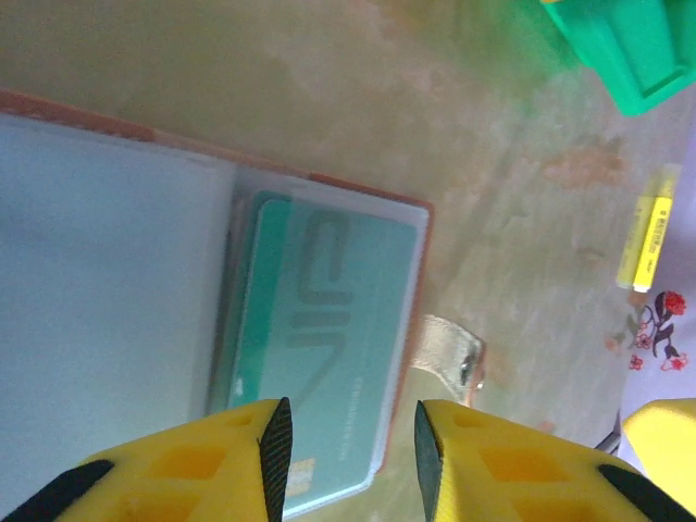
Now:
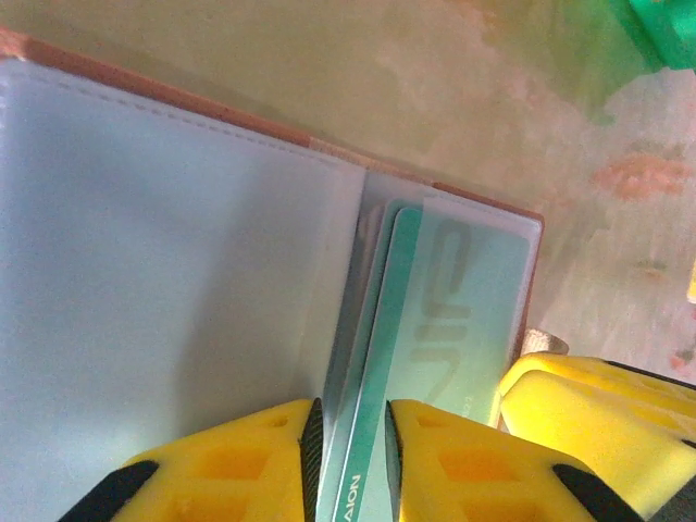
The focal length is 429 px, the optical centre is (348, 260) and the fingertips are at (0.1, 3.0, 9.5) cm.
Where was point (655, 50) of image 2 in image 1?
[569, 49]
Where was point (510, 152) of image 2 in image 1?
[414, 142]
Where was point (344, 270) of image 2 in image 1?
[221, 268]
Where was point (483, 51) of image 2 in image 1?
[382, 44]
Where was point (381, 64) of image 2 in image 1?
[267, 54]
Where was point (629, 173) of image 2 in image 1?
[548, 164]
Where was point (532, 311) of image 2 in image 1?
[432, 295]
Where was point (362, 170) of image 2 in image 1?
[233, 165]
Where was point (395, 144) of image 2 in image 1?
[285, 132]
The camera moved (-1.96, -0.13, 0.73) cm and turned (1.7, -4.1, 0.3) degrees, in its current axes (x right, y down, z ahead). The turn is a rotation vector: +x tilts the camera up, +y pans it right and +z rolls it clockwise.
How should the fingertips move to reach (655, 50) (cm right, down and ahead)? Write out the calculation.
In image 1: (569, 49)
Lens distortion: small
Corrected for the turn = (569, 49) rotated by (-1.7, 4.1, -0.3) degrees = (605, 55)
Shift in x = 605 - 655 = -50 px
Pixels from centre = 605 - 348 = 257 px
Depth = (focal length * move right - pixels from centre * move ahead) / shift = (429 * (-1.96) - 257 * 0.73) / (-50) = (-840.84 - 187.61) / (-50) = -1028.45 / (-50) = 20.6 cm
Right of the camera ~ 14.9 cm
Down from the camera ~ -10.2 cm
Offset = (right, down, depth) - fingertips = (14.9, -10.2, 20.6) - (0.1, 3.0, 9.5) = (14.8, -13.2, 11.1) cm
Is that point where the fingertips would close? no
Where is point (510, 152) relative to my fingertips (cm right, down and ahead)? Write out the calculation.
In image 1: (414, 142)
Lens distortion: small
Corrected for the turn = (414, 142) rotated by (-1.7, 4.1, -0.3) degrees = (445, 154)
Shift in x = 445 - 510 = -65 px
Pixels from centre = 445 - 348 = 97 px
Depth = (focal length * move right - pixels from centre * move ahead) / shift = (429 * (-1.96) - 97 * 0.73) / (-65) = (-840.84 - 70.81) / (-65) = -911.65 / (-65) = 14.0 cm
Right of the camera = (x - centre x) * depth / focal length = (510 - 348) * 14.0 / 429 = 5.3 cm
Down from the camera = (y - centre y) * depth / focal length = (152 - 260) * 14.0 / 429 = -3.5 cm
Offset = (right, down, depth) - fingertips = (5.3, -3.5, 14.0) - (0.1, 3.0, 9.5) = (5.2, -6.5, 4.5) cm
Is that point where the fingertips would close? no
